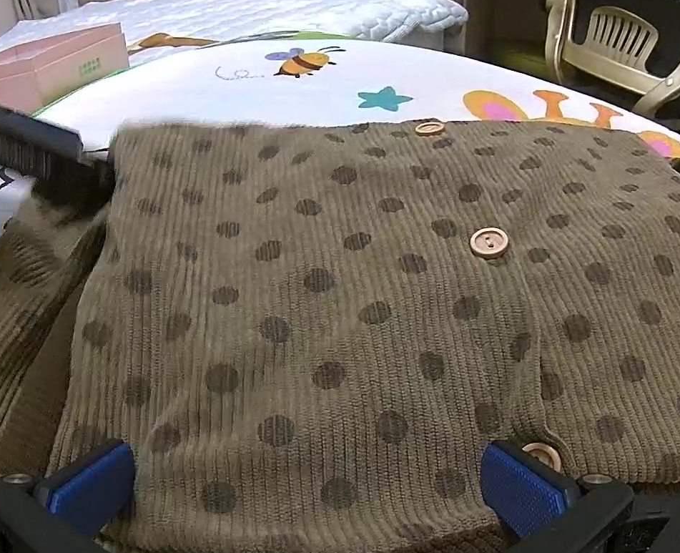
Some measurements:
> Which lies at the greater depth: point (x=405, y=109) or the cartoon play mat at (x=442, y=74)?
I'd go with the cartoon play mat at (x=442, y=74).
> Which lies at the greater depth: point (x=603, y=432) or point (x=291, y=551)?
I'd go with point (x=603, y=432).
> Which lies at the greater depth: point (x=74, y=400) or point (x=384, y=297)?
I'd go with point (x=384, y=297).
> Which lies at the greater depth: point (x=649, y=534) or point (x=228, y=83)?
I'd go with point (x=228, y=83).
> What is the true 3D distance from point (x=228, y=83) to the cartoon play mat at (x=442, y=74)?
Best guess: 18.9cm.
